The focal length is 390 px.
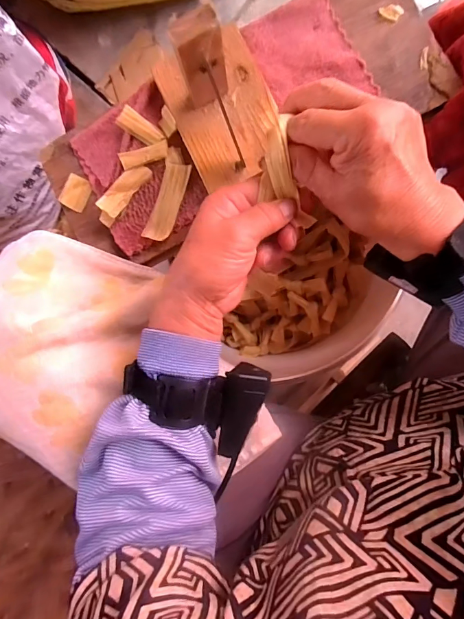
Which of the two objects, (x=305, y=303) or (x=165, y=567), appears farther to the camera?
(x=305, y=303)

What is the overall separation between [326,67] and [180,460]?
363 mm

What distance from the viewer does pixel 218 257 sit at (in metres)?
0.266

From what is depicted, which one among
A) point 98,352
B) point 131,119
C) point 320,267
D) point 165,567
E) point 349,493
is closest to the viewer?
point 165,567

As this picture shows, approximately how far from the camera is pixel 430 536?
234 millimetres

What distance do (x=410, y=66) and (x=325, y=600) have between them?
1.387 ft

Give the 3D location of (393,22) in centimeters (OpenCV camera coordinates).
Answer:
(14.9, -26.4, 36.3)

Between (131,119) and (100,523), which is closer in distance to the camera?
(100,523)

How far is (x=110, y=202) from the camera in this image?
0.379 meters

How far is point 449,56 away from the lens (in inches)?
14.42

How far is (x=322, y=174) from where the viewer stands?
10.49 inches

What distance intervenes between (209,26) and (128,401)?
263mm

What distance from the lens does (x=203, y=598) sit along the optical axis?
250mm

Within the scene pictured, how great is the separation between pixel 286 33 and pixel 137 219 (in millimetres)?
225

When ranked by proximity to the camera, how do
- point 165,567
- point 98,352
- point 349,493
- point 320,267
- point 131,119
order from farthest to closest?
point 320,267 → point 131,119 → point 98,352 → point 349,493 → point 165,567

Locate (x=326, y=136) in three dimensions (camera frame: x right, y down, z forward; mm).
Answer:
(60, -110, 252)

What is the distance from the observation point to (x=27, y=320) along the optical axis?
298mm

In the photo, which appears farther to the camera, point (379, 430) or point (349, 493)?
point (379, 430)

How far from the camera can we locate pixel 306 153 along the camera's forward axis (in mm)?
268

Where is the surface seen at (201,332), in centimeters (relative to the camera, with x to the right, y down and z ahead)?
(-2.3, 1.7, 29.1)

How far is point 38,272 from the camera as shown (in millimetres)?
341

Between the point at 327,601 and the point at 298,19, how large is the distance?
45.5 centimetres

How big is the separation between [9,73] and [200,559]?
55.8cm
